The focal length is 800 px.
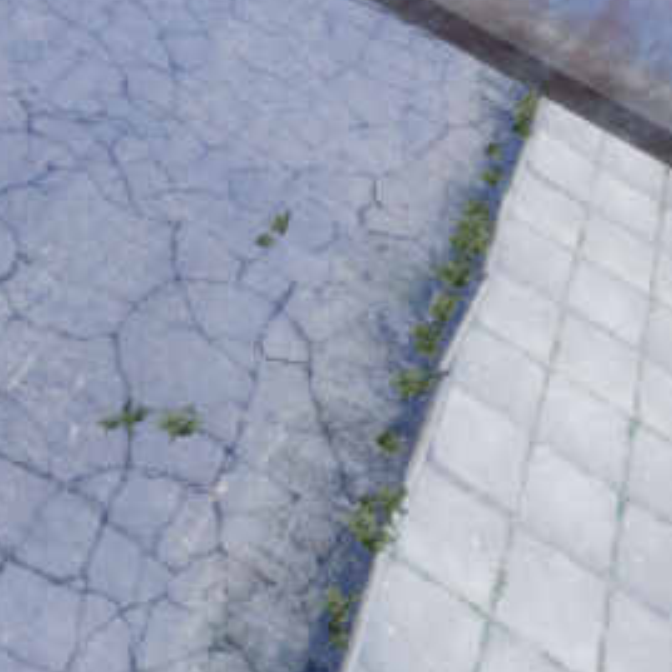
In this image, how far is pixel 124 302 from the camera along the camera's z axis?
25.2 ft

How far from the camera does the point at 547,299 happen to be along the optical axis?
10.2m

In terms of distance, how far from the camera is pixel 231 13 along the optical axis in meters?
10.8

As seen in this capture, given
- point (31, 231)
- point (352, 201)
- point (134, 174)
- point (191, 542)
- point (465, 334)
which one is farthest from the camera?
point (352, 201)

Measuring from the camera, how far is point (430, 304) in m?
9.41

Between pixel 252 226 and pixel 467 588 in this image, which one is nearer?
pixel 467 588

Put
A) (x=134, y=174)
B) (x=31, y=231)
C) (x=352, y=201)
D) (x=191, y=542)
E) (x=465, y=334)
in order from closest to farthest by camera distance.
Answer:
(x=191, y=542), (x=31, y=231), (x=134, y=174), (x=465, y=334), (x=352, y=201)

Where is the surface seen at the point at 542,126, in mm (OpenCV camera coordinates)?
(2921, -3109, 12251)

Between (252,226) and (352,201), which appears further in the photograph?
(352,201)

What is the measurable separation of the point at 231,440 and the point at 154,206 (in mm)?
2741

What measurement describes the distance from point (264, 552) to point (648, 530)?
4061 millimetres

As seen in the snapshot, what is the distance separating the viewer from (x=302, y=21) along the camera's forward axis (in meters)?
11.4

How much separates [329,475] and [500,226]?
426 centimetres

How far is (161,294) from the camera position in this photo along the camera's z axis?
7916mm

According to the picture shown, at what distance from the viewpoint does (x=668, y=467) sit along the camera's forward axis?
378 inches

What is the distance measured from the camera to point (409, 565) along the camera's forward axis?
7639mm

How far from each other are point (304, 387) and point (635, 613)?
3533 millimetres

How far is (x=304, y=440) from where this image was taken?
7804 mm

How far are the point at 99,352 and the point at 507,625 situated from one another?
4.26 m

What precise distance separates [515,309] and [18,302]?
5.66 m

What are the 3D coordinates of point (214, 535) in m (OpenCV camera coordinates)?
(-1.06, 1.64, 6.95)

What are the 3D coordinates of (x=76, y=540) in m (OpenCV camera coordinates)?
(-2.09, 1.62, 6.40)

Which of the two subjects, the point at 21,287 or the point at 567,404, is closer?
the point at 21,287
